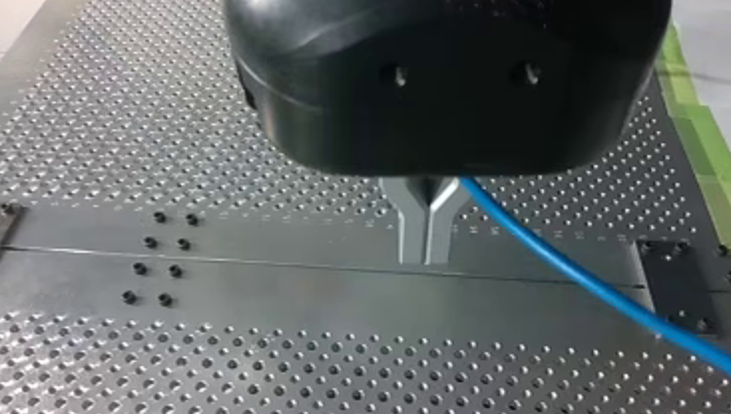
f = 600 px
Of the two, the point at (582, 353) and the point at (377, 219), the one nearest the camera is the point at (582, 353).
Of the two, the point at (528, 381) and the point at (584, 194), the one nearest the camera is the point at (528, 381).
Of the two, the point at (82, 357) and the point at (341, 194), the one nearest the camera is the point at (82, 357).
